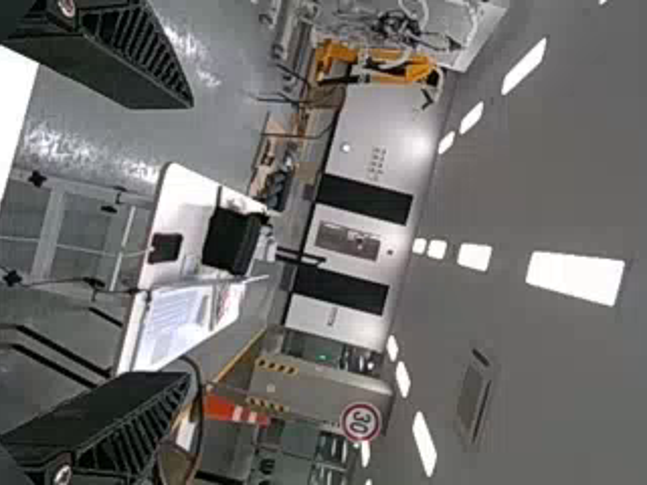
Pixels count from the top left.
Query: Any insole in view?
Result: Nope.
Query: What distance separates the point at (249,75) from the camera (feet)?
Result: 12.3 ft.
